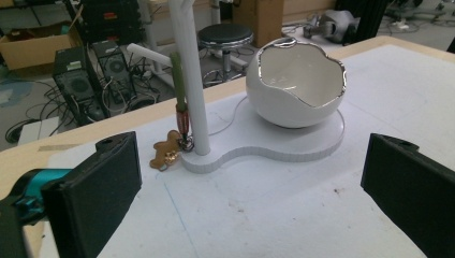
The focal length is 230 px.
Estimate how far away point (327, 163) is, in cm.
30.4
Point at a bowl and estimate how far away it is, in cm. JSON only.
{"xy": [296, 77], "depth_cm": 36.5}
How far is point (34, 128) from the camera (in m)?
1.197
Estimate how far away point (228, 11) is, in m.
2.394
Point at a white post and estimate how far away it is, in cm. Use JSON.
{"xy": [185, 27], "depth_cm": 20.5}
